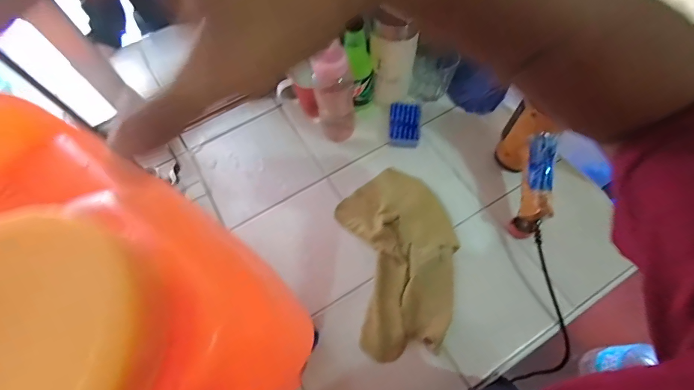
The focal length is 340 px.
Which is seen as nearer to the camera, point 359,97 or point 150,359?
point 150,359

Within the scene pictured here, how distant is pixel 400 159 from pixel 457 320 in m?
0.30

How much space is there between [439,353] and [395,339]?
0.221ft

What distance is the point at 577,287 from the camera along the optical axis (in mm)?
531

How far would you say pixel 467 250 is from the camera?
0.59m

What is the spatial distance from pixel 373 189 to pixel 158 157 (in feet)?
1.32

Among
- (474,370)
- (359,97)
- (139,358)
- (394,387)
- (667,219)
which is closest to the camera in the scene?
(139,358)

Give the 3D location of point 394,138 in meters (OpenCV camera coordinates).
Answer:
(0.091, -0.107, 0.650)

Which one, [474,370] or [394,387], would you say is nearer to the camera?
[394,387]

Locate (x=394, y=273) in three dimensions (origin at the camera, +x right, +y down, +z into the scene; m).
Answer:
(0.075, 0.124, 0.533)

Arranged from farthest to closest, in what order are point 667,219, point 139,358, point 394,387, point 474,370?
1. point 474,370
2. point 394,387
3. point 667,219
4. point 139,358

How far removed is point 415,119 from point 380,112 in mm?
70

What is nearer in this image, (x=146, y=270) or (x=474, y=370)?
(x=146, y=270)

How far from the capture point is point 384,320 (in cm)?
50.3

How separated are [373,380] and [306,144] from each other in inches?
16.74

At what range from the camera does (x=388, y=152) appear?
0.64 meters

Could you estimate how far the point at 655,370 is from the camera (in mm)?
216

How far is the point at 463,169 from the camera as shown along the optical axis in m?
0.62

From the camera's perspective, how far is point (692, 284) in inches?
7.83

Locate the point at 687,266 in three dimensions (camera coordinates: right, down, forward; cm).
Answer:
(19.9, 4.2, 19.7)

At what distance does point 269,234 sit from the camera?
0.59 m

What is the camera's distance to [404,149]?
2.112 feet

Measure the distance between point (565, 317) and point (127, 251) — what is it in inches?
22.20
